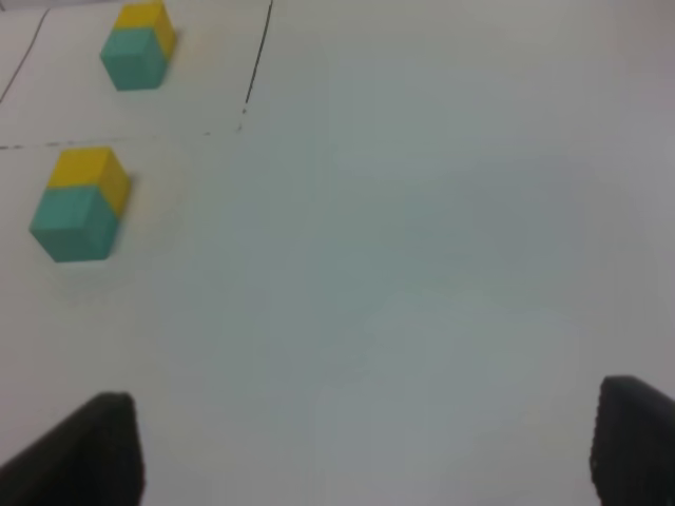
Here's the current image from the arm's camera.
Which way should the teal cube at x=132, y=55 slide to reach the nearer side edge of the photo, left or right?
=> left
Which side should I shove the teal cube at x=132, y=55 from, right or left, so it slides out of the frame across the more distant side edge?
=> left
